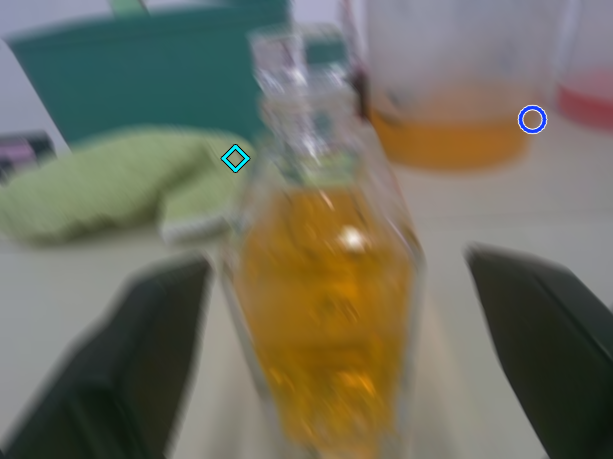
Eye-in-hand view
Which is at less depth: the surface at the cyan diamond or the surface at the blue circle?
the surface at the cyan diamond

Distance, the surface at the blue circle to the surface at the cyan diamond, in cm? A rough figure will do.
around 27 centimetres

